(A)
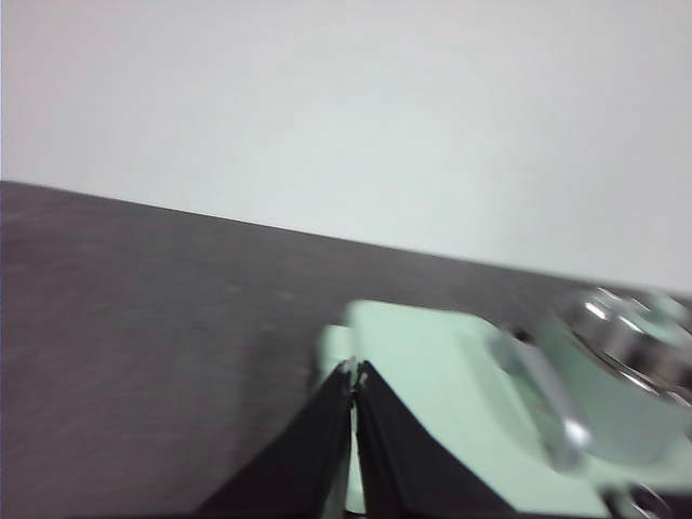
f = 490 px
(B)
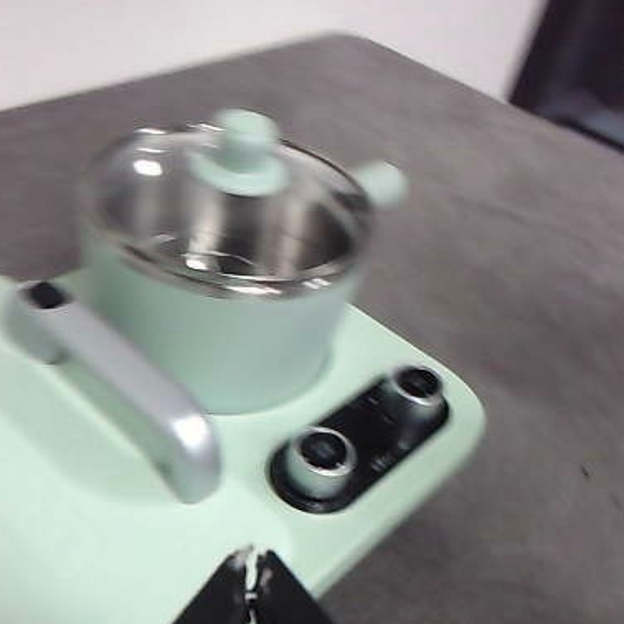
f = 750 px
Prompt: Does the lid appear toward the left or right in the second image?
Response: Left.

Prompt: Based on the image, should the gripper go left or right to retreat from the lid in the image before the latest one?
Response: Left.

